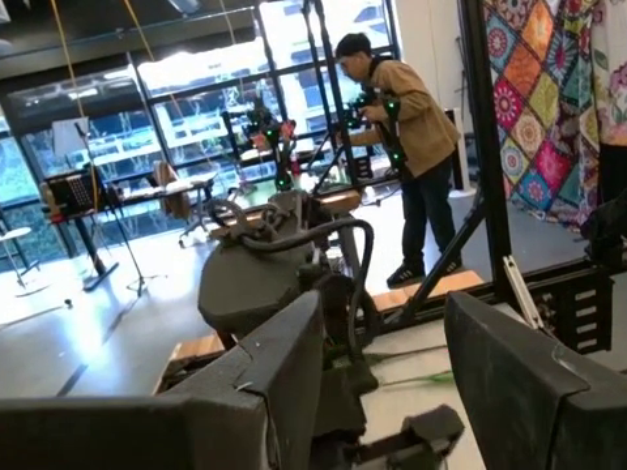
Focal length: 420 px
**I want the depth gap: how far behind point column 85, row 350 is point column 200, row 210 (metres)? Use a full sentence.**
The depth offset of point column 200, row 210 relative to point column 85, row 350 is 1.67 m.

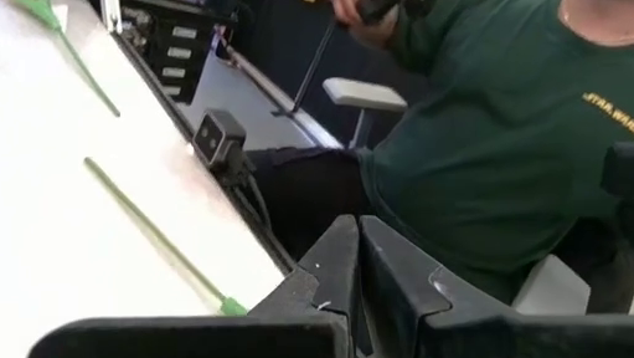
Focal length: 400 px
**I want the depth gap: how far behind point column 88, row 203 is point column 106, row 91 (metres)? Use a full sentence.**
The depth offset of point column 106, row 91 relative to point column 88, row 203 is 0.13 m.

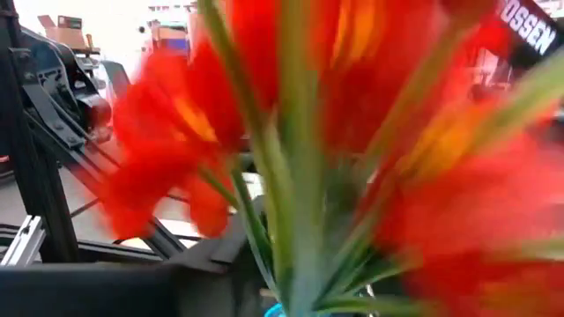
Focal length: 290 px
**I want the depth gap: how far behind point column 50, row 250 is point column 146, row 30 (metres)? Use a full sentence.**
The depth offset of point column 146, row 30 relative to point column 50, row 250 is 3.29 m.

